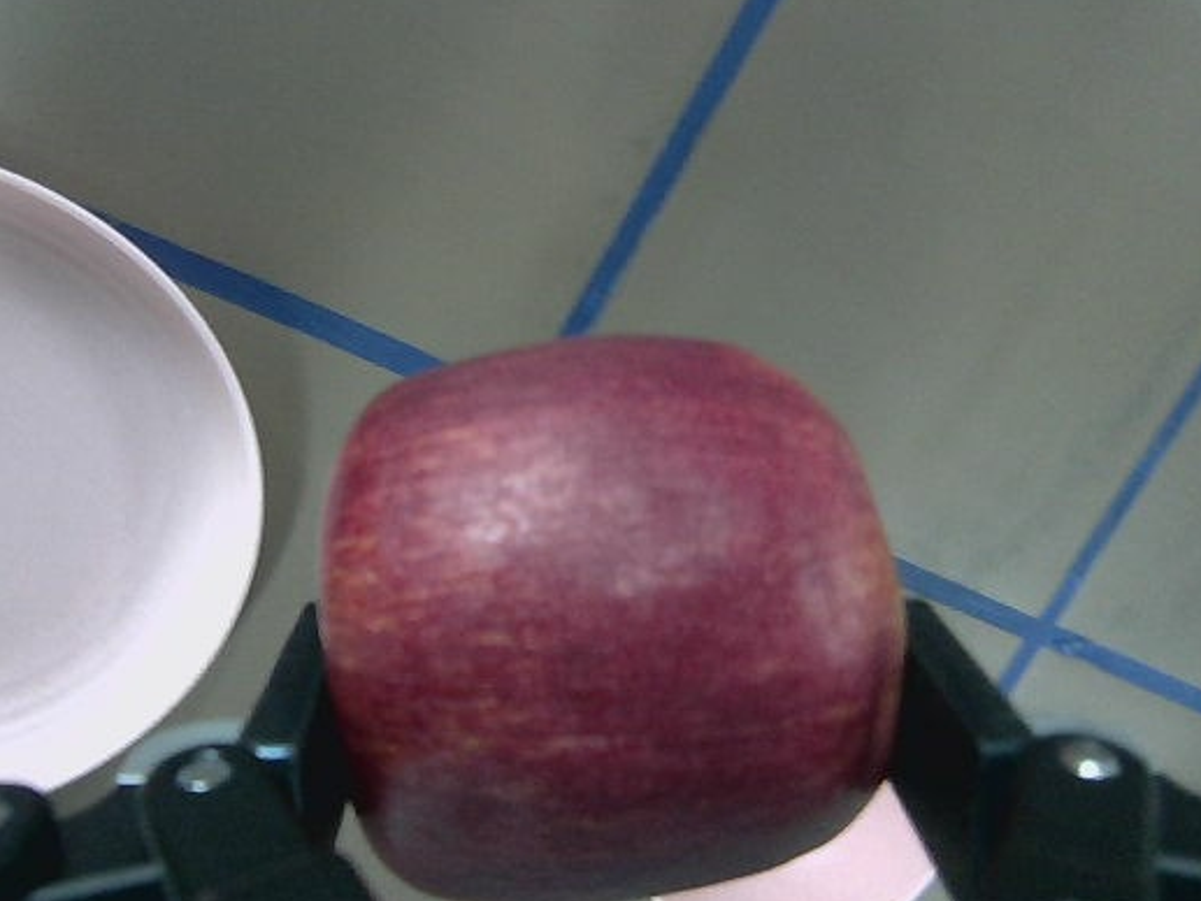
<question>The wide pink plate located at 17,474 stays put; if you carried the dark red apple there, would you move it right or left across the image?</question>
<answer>Left</answer>
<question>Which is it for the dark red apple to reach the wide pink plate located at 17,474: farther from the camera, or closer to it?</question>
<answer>Farther</answer>
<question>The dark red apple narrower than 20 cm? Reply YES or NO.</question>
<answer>YES</answer>
